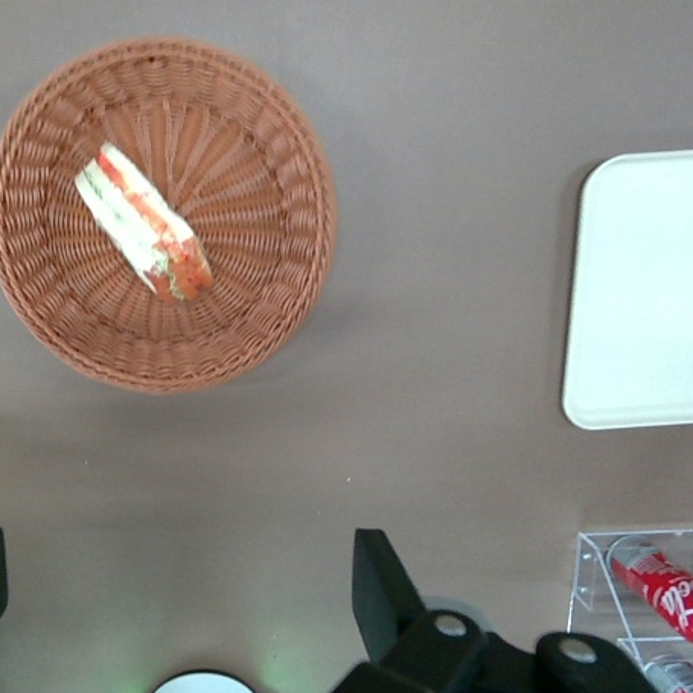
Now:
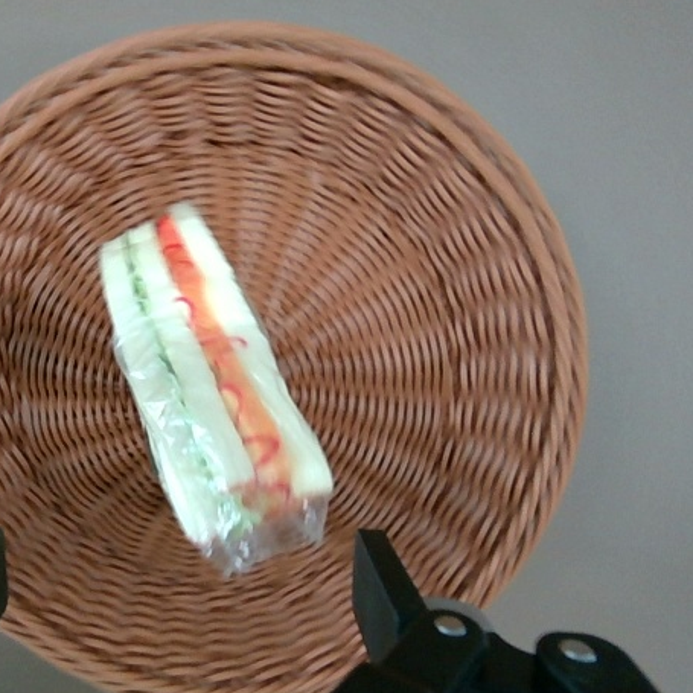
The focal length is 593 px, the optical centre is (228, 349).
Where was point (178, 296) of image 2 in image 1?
[114, 185]
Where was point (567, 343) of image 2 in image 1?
[306, 144]
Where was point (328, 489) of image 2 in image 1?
[192, 237]
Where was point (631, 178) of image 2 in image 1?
[333, 43]
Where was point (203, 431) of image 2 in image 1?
[137, 232]
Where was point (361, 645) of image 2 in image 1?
[270, 332]
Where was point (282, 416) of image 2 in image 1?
[167, 216]
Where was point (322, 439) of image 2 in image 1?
[222, 240]
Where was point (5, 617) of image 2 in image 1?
[94, 371]
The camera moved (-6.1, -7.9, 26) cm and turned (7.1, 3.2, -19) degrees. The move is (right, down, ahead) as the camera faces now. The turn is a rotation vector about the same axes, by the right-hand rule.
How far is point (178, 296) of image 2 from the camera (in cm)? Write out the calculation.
Match in image 1: (114, 185)
Lens distortion: small
Without the rotation = (114, 185) rotated by (-7.1, -3.2, 19) degrees = (131, 227)
Shift in y = 227 − 296 = -69 px
Pixels from centre = 227 − 349 = -122 px
Depth = (focal length × move down − pixels from centre × move ahead) / shift = (593 × (-7.9) − (-122) × 26) / (-69) = (-4684.7 − (-3172)) / (-69) = -1512.7 / (-69) = 21.9 cm
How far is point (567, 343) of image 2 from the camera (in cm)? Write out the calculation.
Match in image 1: (306, 144)
Lens distortion: small
Without the rotation = (306, 144) rotated by (-7.1, -3.2, 19) degrees = (319, 253)
Shift in x = 319 − 567 = -248 px
Pixels from centre = 319 − 228 = 91 px
Depth = (focal length × move right − pixels from centre × move ahead) / shift = (593 × (-6.1) − 91 × 26) / (-248) = (-3617.3 − 2366) / (-248) = -5983.3 / (-248) = 24.1 cm
